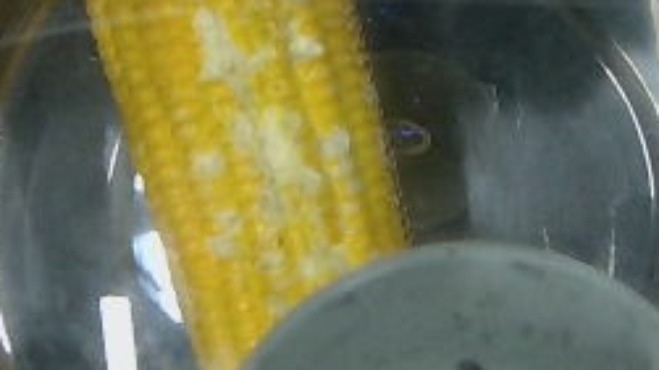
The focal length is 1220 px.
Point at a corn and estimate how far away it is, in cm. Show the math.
Pixel: (219, 3)
Edges: (131, 154), (369, 78)
Size in pixels = √((369 − 131)² + (154 − 78)²) = 250 px
Real size ≈ 4.9 cm
Depth = focal length × real size / size in pixels = 1220 × 4.9 / 250 = 23.9 cm
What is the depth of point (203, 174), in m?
0.236
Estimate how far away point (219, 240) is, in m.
0.239
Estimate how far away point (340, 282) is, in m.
0.156
